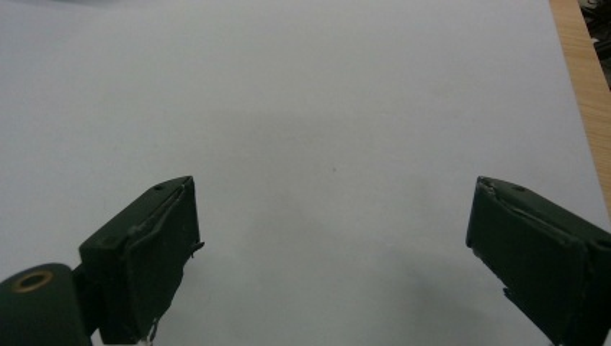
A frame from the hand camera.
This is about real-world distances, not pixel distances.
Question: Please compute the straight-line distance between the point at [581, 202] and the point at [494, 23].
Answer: 13.2 centimeters

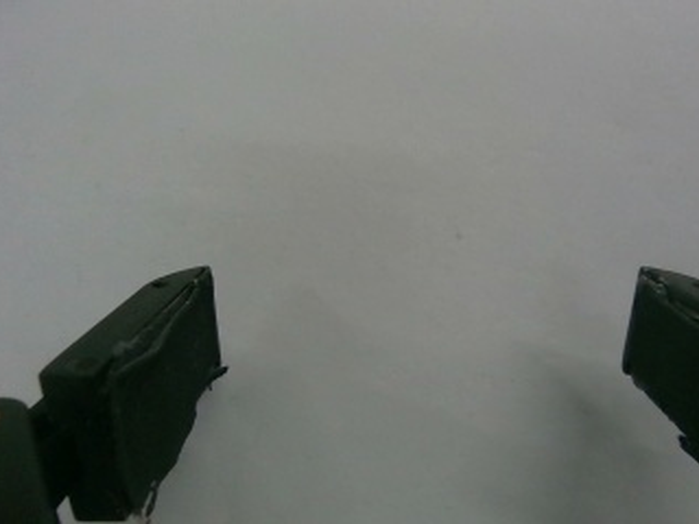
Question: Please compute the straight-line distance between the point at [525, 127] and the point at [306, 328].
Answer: 10.2 centimeters

